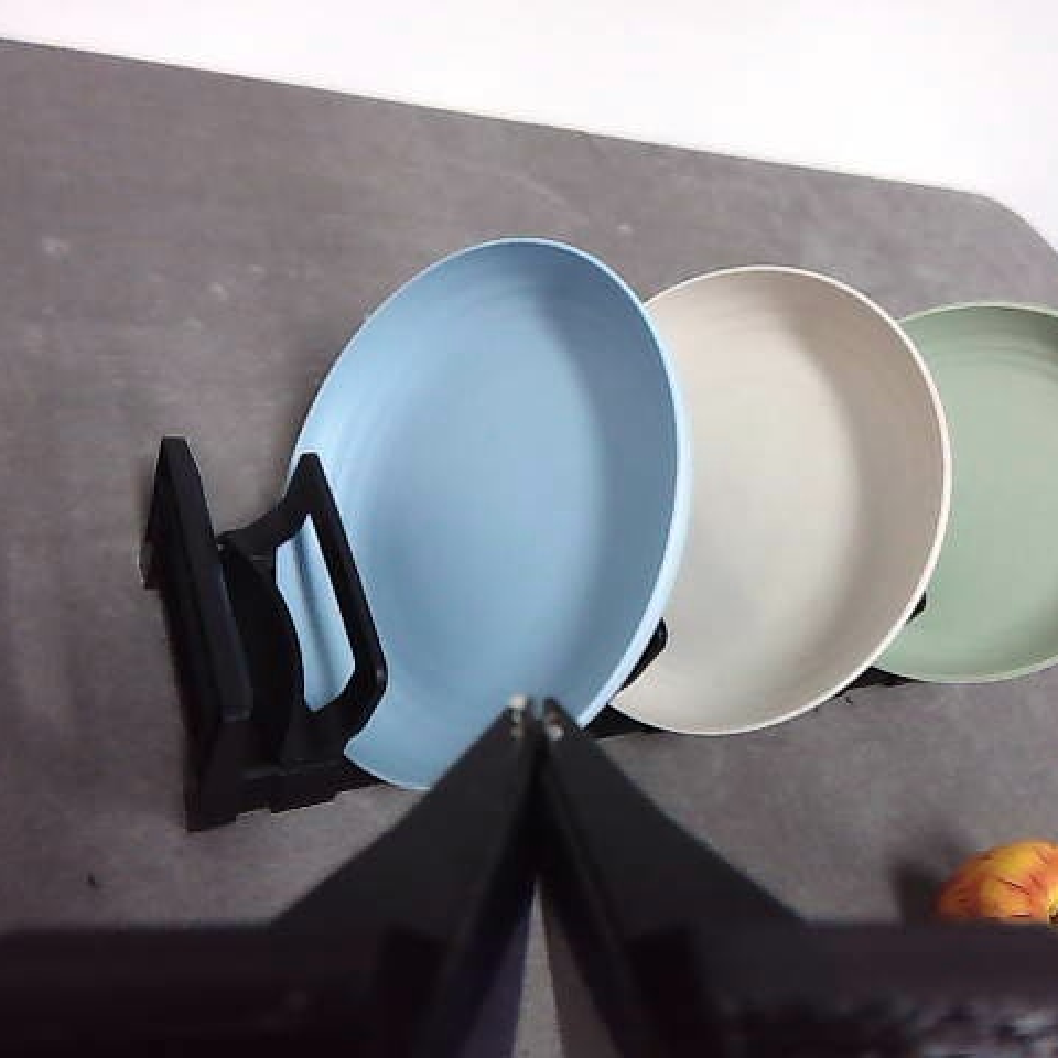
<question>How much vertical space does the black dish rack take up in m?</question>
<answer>0.077 metres</answer>
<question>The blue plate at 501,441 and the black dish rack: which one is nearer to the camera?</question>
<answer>the black dish rack</answer>
